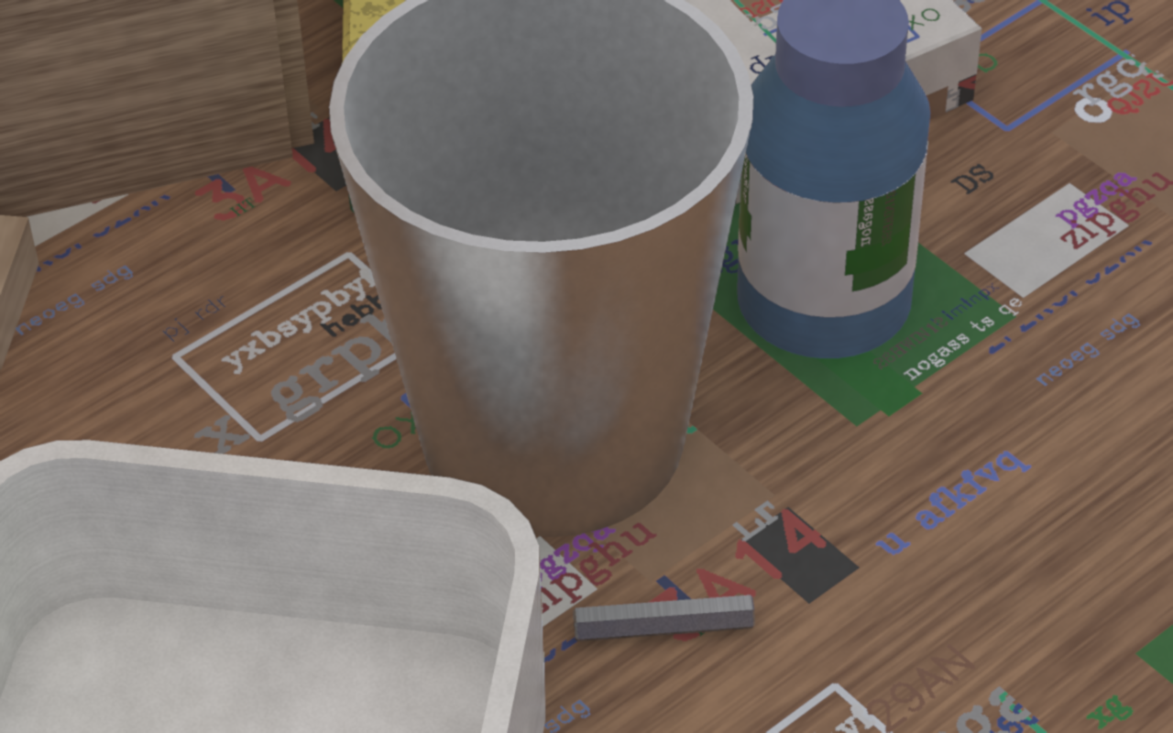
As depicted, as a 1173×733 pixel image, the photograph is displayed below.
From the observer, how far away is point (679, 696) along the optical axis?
635mm

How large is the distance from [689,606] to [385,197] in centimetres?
12.3

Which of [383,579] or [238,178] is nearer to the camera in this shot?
[383,579]

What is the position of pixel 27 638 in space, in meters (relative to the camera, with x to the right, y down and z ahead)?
(-0.126, 0.061, 0.645)

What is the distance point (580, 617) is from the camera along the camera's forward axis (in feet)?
2.11

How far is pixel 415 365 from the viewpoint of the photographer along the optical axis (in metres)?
0.63

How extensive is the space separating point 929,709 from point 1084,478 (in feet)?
0.26

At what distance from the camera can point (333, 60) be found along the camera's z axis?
30.71 inches

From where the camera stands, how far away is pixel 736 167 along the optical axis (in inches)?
23.54

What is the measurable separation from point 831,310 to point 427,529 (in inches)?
5.06

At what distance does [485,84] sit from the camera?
0.65m

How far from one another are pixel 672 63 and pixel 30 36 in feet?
0.55

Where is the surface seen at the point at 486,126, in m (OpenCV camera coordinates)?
(-0.023, -0.055, 0.660)

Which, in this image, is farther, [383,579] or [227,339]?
[227,339]

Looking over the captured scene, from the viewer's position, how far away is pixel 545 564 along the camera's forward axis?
26.03 inches

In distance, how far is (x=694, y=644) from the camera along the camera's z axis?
2.117 feet

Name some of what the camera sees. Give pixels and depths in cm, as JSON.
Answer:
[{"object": "bottle", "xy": [833, 180], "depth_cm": 65.9}]
